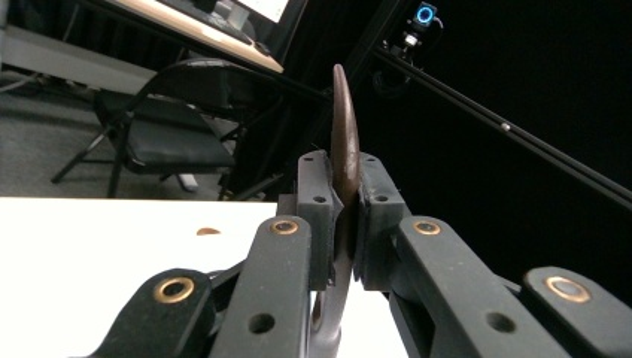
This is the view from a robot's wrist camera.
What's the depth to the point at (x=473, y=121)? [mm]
1079 millimeters

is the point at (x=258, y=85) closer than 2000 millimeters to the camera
yep

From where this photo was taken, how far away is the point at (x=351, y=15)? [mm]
1238 millimeters

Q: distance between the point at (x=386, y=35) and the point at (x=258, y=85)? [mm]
598 millimeters

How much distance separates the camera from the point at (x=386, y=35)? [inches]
49.9 inches

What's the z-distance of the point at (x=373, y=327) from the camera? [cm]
49.1 centimeters

